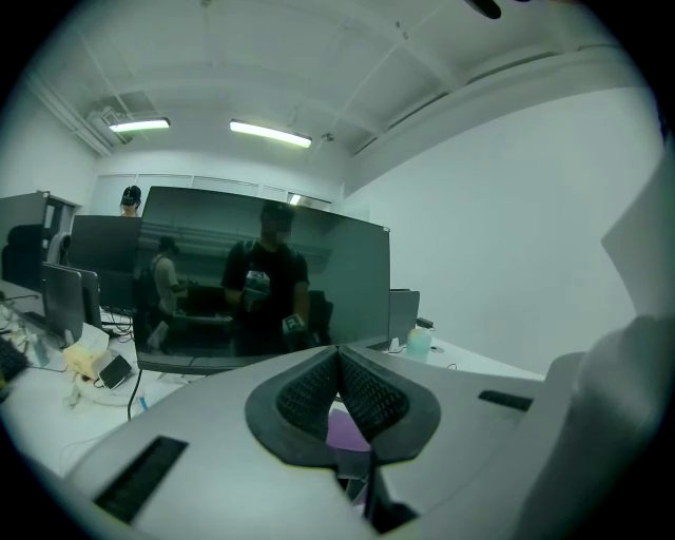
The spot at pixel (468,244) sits 124 centimetres from the camera.
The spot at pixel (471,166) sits 118 centimetres from the camera.
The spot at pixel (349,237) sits 42 centimetres from the camera.
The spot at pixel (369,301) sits 44 centimetres from the camera.
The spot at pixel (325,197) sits 320 centimetres from the camera.
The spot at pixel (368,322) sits 43 centimetres from the camera.
